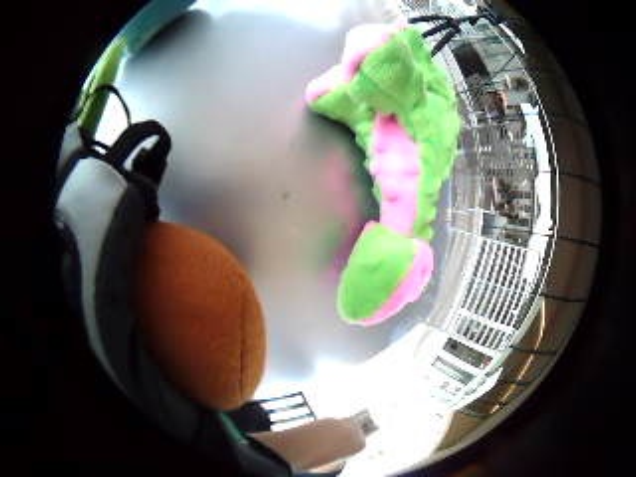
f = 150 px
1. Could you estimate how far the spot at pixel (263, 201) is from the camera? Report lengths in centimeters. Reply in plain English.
From where the picture was taken, the spot at pixel (263, 201) is about 9.2 cm away.
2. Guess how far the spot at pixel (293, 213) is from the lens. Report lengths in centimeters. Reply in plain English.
The spot at pixel (293, 213) is at a depth of 10.2 cm.
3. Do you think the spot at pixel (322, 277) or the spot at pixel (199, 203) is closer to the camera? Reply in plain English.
Comparing how far the spot at pixel (322, 277) and the spot at pixel (199, 203) are from the camera, the nearer is the spot at pixel (199, 203).
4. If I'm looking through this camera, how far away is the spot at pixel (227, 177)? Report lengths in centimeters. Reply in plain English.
The distance from the camera to the spot at pixel (227, 177) is 7.9 cm.
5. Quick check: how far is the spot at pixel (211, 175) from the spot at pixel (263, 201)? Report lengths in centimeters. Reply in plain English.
The distance of the spot at pixel (211, 175) from the spot at pixel (263, 201) is about 3.7 cm.
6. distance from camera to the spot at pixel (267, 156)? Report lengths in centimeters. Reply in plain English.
Looking through the camera, the spot at pixel (267, 156) is about 8.7 cm away.
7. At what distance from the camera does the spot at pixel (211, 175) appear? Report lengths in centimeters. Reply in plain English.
The spot at pixel (211, 175) has a depth from the camera of 7.5 cm.
